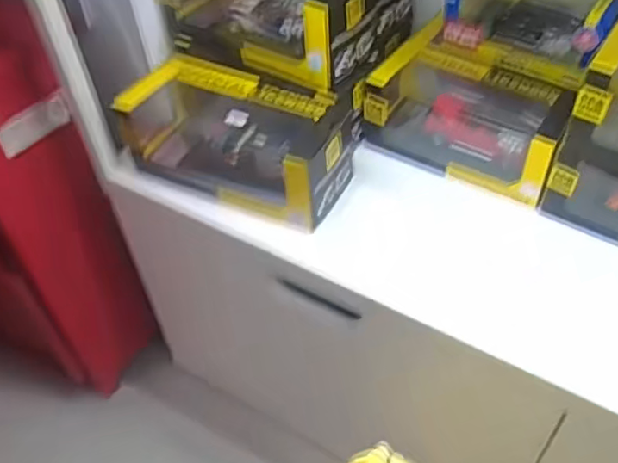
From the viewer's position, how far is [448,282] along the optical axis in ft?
2.581

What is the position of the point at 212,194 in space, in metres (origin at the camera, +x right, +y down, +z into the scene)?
(-0.109, -0.044, 0.729)

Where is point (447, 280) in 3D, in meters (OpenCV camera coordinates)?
(0.188, 0.067, 0.787)

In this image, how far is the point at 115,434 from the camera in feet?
3.574

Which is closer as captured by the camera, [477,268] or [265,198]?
[265,198]

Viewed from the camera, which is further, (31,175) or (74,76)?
(31,175)

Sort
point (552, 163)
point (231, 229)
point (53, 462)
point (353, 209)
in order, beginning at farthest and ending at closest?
point (53, 462), point (353, 209), point (231, 229), point (552, 163)

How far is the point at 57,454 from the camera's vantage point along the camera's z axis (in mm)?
1068

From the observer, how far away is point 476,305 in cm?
77.5

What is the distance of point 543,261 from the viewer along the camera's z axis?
717mm

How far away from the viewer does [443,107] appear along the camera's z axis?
770 millimetres

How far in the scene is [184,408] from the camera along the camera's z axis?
1.082m

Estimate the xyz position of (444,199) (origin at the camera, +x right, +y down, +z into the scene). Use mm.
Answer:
(178, -42, 766)

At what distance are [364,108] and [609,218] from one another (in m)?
0.335

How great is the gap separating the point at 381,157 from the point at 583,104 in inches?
10.97

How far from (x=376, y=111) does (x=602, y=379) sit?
0.456 m

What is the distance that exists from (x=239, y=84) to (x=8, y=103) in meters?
0.269

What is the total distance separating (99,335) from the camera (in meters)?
1.011

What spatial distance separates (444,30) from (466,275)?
0.334 m

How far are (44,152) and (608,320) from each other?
74.1 cm

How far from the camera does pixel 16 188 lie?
796 millimetres

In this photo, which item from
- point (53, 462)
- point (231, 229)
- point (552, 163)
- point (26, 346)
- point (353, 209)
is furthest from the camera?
point (26, 346)

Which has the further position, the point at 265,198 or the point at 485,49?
the point at 485,49
